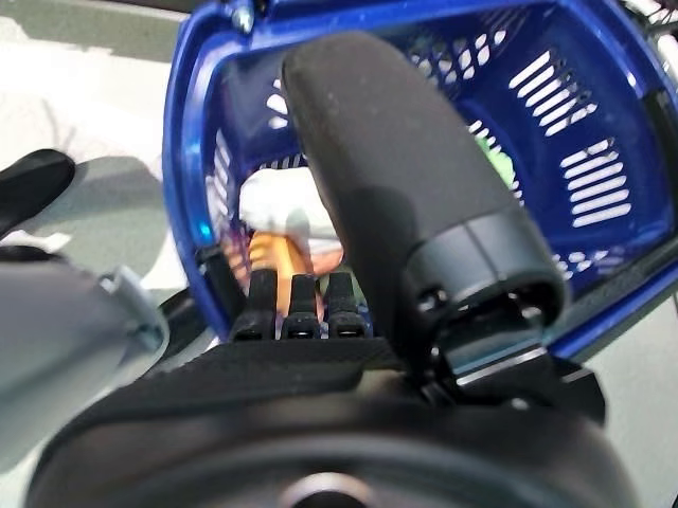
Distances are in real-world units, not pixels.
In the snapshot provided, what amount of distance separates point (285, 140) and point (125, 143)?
1.019 ft

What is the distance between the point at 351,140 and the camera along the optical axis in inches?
2.70

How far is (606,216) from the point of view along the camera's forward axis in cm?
35.0

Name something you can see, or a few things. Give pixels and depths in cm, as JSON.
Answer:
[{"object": "orange carrot", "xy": [278, 254], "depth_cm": 35.1}]

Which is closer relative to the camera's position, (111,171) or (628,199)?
(628,199)

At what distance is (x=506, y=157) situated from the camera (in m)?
0.441

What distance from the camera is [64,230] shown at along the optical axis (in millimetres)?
465

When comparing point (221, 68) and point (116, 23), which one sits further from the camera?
point (116, 23)

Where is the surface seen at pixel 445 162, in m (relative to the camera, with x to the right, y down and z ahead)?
(0.021, -0.016, 0.060)

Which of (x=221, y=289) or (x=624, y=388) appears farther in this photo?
(x=624, y=388)

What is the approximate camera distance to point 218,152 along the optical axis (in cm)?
26.2

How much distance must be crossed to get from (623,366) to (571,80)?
0.608 metres

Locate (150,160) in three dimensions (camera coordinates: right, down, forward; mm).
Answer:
(-287, -141, 505)

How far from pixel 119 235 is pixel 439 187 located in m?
0.543

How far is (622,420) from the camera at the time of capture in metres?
0.627

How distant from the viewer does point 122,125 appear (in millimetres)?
502

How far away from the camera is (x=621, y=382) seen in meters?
0.640

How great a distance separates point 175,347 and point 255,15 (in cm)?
42.8
